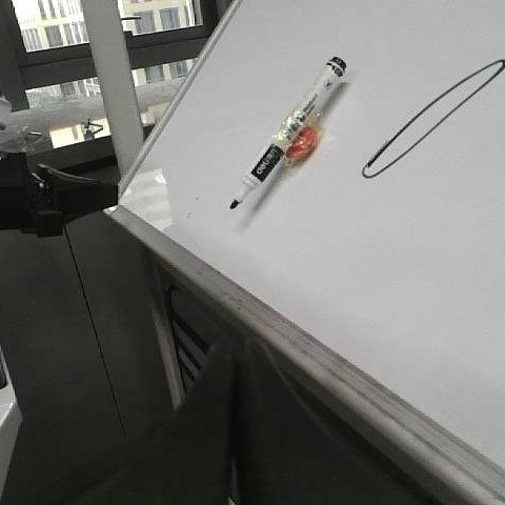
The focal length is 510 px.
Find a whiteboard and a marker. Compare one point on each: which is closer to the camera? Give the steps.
Whiteboard: at (430, 268), depth ~ 28.0 cm
Marker: at (308, 107), depth ~ 38.9 cm
Comparison: 28.0 < 38.9
Answer: whiteboard
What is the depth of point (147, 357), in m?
1.274
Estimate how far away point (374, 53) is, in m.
0.398
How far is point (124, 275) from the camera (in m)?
1.166
